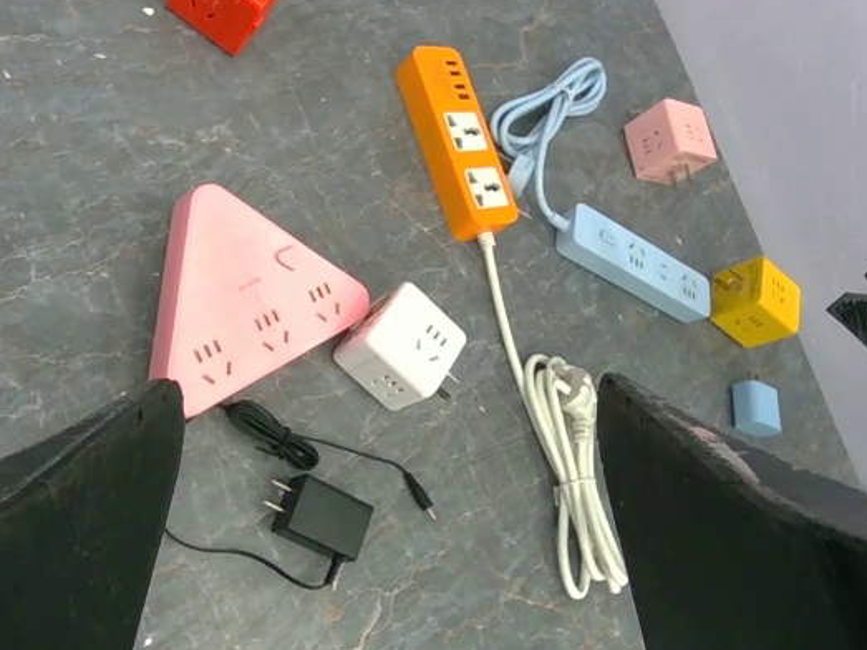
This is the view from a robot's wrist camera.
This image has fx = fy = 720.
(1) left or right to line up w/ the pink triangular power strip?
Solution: Left.
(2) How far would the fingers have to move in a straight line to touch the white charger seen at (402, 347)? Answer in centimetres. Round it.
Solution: Around 29 cm.
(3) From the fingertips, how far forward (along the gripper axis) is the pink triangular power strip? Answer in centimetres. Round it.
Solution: Around 19 cm.
